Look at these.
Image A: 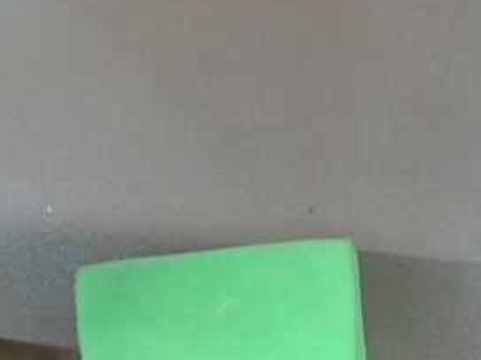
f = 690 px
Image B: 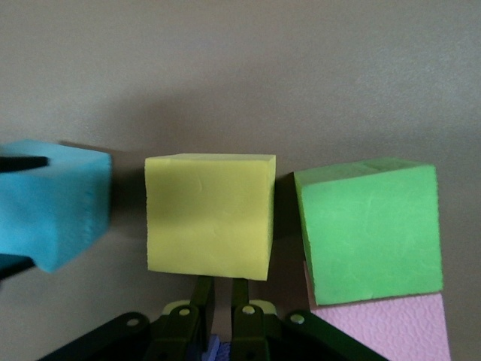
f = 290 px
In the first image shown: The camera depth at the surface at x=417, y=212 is 19.4 cm.
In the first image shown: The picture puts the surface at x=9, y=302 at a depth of 21.6 cm.
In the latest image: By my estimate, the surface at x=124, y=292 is 22.8 cm from the camera.
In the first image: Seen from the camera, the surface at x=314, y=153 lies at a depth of 20.2 cm.
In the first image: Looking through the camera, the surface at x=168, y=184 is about 21.0 cm away.
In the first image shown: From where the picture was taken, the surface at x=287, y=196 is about 20.2 cm away.
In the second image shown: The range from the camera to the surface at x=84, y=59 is 20.5 cm.
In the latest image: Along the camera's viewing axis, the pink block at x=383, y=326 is 13.7 cm out.
